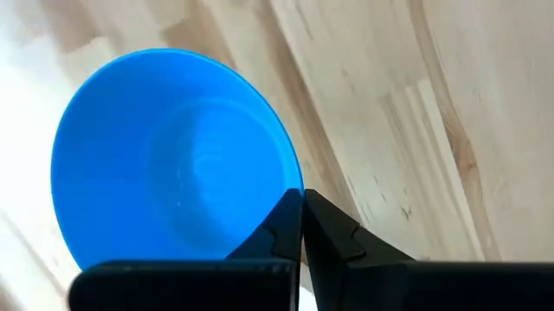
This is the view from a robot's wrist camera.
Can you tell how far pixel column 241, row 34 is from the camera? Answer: 0.22 metres.
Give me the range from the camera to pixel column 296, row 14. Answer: 0.21 metres.
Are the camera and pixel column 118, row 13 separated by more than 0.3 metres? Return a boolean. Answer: False
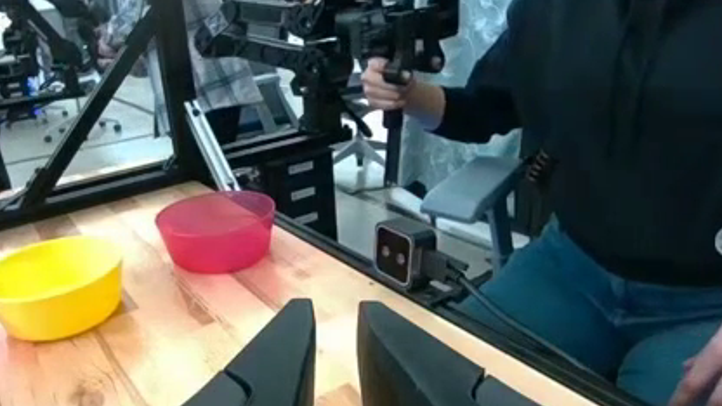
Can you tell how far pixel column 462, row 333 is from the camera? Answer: 0.40 metres.
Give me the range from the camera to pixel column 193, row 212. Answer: 0.60 metres.
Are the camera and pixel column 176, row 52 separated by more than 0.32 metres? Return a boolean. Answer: True
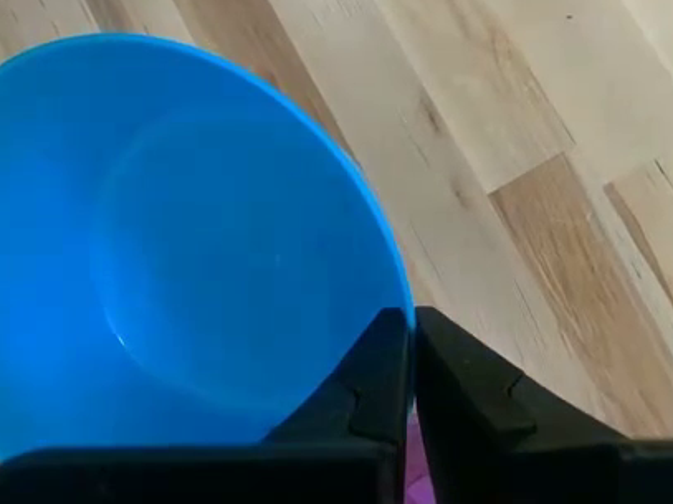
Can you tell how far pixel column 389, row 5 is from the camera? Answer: 0.25 metres.
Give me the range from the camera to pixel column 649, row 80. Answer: 0.22 metres.
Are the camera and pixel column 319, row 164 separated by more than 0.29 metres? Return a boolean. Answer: False
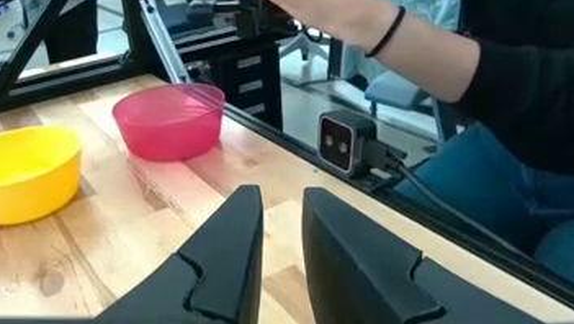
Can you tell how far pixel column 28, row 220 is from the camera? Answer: 0.43 metres.
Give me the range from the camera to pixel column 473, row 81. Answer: 0.40 metres.
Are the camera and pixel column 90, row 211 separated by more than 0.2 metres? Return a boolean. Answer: True
